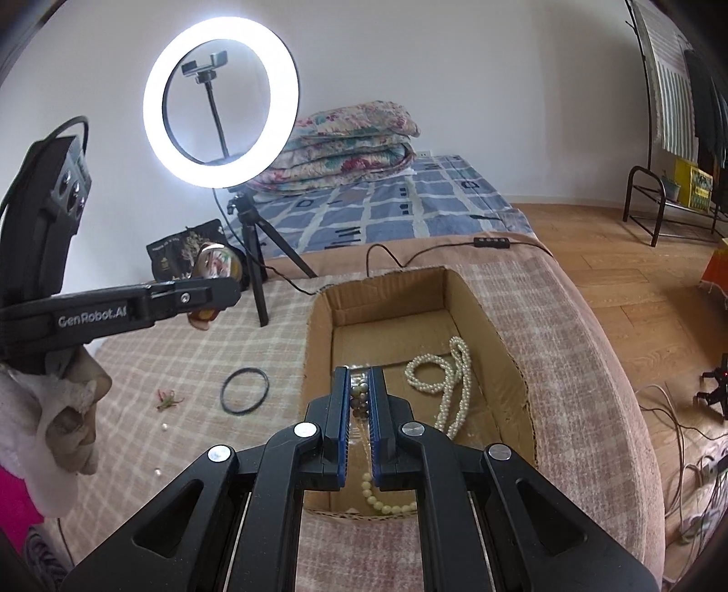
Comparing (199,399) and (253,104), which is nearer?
(199,399)

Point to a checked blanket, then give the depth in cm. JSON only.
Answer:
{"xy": [182, 364], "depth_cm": 37.1}

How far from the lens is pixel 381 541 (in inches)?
6.29

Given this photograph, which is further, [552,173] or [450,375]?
[552,173]

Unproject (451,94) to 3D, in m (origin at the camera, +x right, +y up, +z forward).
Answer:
(0.485, 1.085, 1.106)

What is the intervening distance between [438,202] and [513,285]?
1.436 feet

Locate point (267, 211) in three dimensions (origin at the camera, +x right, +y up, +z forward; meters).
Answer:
(-0.337, 0.338, 0.970)

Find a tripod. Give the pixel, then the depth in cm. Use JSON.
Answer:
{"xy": [255, 255], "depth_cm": 40.2}

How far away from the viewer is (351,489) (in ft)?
0.647

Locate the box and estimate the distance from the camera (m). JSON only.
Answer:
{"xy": [469, 296], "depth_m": 0.281}

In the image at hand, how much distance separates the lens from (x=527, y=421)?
0.162 metres

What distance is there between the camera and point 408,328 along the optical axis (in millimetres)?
339

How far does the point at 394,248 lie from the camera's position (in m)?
0.515

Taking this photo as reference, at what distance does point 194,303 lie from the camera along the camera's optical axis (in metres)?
0.126

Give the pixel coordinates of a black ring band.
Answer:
(245, 390)

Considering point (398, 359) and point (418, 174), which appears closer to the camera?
point (398, 359)

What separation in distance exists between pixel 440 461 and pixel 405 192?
2.898 ft

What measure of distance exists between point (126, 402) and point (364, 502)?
1.330 ft

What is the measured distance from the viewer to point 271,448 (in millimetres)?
67

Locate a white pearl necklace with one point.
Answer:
(448, 387)

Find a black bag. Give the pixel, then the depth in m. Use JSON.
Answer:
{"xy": [182, 255], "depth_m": 0.482}

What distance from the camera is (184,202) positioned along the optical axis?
0.783 meters

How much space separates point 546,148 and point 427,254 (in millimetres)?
1417
